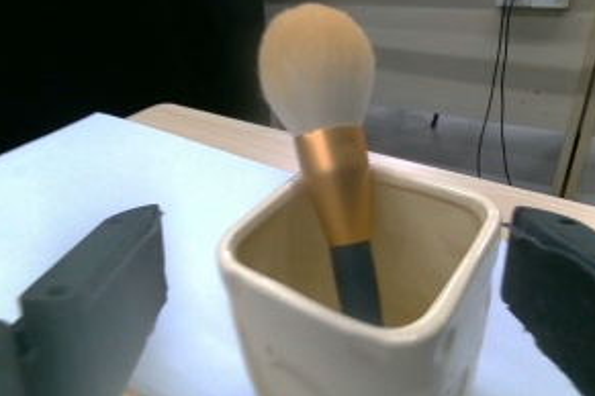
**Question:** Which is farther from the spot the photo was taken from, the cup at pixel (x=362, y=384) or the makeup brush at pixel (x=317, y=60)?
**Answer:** The makeup brush.

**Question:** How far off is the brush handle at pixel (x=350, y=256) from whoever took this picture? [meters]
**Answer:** 0.172 meters.

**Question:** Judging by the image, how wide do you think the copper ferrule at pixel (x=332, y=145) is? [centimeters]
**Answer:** 2.4 centimeters.

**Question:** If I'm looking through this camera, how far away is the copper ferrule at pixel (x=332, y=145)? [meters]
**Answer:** 0.170 meters.

